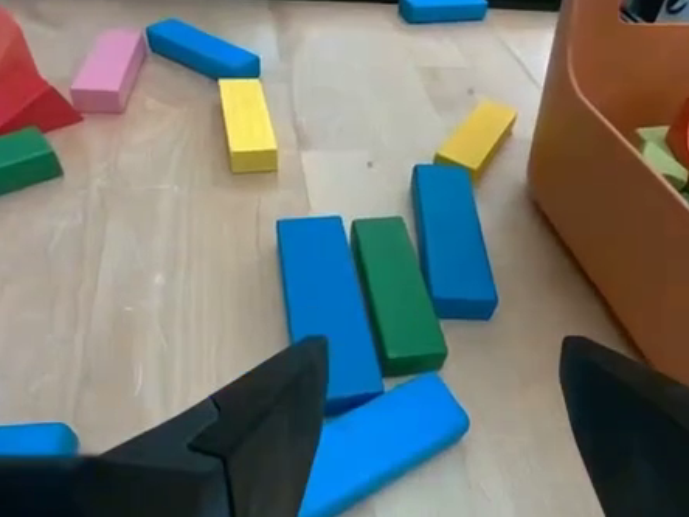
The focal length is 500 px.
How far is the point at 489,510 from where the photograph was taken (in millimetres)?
161

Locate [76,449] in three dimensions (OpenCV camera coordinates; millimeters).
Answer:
(-85, 61, 168)

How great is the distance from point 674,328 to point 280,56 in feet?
0.99

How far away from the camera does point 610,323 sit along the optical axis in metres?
0.22

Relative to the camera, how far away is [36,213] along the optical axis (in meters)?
0.24

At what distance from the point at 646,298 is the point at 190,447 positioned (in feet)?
0.62

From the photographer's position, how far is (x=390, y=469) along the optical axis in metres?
0.16

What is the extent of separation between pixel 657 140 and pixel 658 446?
253 mm

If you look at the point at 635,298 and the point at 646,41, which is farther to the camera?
the point at 646,41

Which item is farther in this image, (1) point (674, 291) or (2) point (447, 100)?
(2) point (447, 100)

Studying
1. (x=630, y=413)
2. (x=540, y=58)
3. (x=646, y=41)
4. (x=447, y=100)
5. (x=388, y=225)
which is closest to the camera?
(x=630, y=413)

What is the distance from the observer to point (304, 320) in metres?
0.20

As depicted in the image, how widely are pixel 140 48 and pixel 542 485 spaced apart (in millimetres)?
335

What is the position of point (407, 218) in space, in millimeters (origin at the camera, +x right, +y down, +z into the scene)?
(33, -21, 257)

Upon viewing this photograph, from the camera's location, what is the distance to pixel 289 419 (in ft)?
0.26

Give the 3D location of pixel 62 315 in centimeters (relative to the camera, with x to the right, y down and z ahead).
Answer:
(-10.8, 2.2, 20.6)

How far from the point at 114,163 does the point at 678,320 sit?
26.9cm

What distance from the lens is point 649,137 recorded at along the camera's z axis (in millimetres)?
263

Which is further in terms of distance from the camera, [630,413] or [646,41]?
[646,41]

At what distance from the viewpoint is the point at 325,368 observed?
10.0 centimetres

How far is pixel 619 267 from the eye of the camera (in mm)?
202

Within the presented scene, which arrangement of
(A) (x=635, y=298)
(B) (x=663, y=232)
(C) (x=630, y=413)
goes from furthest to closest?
(A) (x=635, y=298)
(B) (x=663, y=232)
(C) (x=630, y=413)

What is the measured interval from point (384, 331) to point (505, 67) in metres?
0.28
